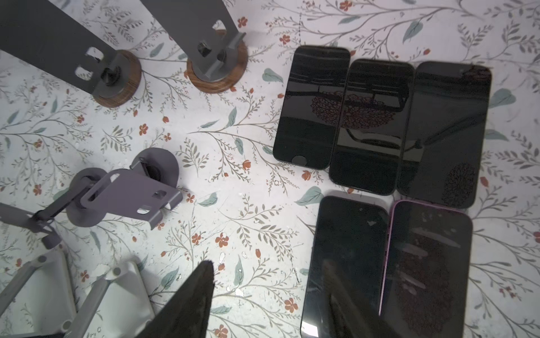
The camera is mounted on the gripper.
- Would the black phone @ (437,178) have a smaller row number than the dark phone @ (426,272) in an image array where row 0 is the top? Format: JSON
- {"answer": "yes"}
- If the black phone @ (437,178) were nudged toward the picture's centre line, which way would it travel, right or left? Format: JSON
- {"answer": "left"}
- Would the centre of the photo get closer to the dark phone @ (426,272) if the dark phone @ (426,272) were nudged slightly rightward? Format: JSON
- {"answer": "no"}
